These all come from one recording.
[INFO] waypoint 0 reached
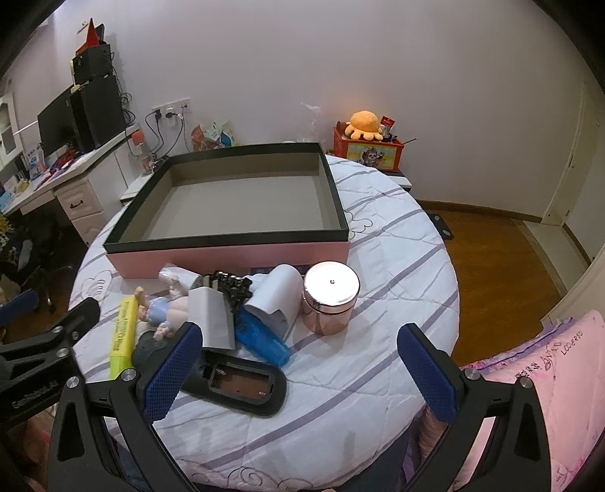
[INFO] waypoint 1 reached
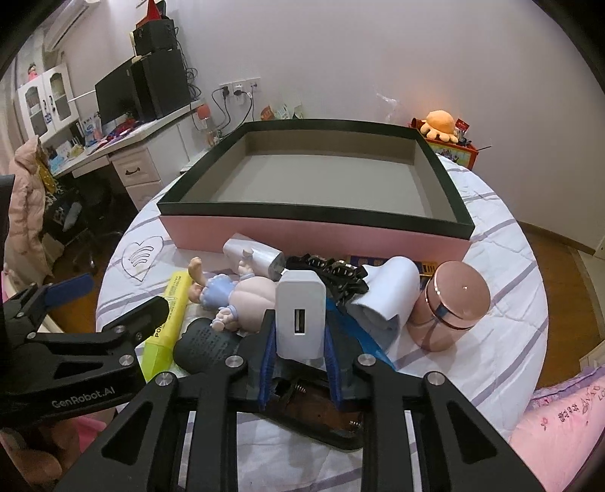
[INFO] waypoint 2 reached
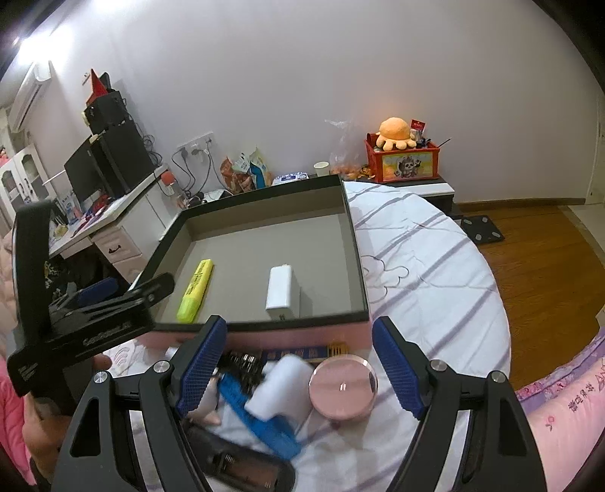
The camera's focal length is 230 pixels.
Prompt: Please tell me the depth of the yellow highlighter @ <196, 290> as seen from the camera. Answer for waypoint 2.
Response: About 28.0 cm

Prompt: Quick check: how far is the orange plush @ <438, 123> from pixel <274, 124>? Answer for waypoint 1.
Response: About 88.8 cm

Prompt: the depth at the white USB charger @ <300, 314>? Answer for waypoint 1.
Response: About 10.5 cm

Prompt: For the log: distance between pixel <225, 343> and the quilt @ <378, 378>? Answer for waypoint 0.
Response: About 13.2 cm

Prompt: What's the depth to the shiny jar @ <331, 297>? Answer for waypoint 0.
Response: About 17.4 cm

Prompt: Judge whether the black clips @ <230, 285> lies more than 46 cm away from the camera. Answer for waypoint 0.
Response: No

